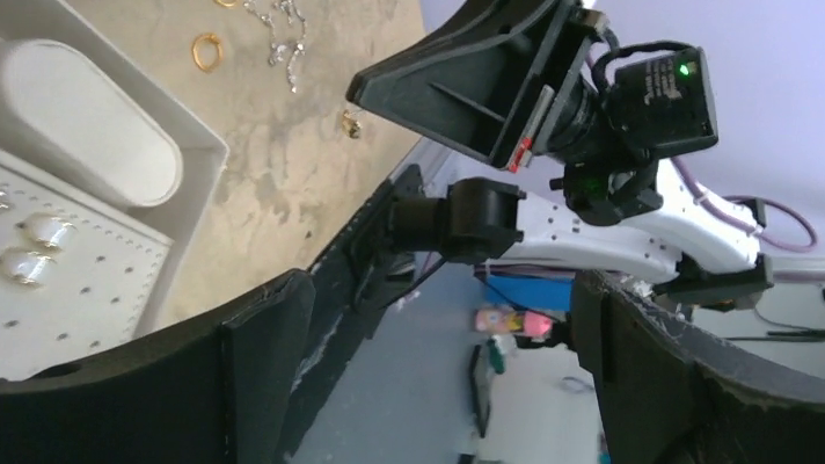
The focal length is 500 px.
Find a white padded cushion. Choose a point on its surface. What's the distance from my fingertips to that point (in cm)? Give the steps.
Where the fingertips would meet: at (448, 279), depth ≈ 14.8 cm
White padded cushion: at (56, 114), depth ≈ 16.1 cm
Forward = object depth − fingertip depth = 16.1 − 14.8 = 1.3 cm
Right of the fingertips ≈ -12.9 cm
Down from the fingertips ≈ -5.1 cm
Distance = √(forward² + right² + down²) = √(1.3² + (-12.9)² + (-5.1)²) = 13.9 cm
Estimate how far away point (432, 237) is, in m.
0.548
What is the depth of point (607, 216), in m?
0.377
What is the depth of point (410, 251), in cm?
58.1
